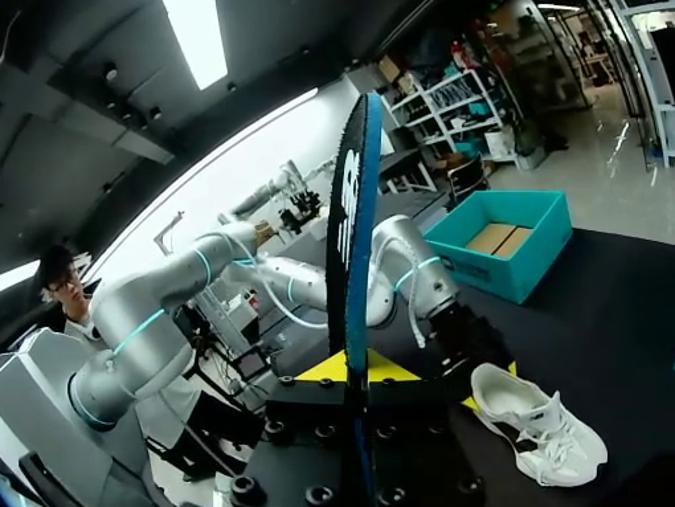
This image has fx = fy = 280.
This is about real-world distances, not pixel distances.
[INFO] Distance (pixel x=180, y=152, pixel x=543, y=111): 7.08 metres.
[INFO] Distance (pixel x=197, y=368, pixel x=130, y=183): 4.22 metres.
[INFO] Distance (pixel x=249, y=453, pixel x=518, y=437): 2.04 metres.
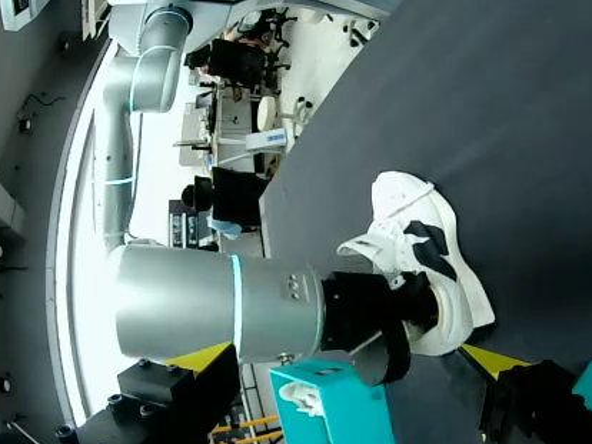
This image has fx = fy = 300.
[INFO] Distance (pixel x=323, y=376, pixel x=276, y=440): 2.90 metres.
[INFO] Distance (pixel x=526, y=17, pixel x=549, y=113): 0.14 metres.
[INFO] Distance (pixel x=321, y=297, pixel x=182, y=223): 3.27 metres.
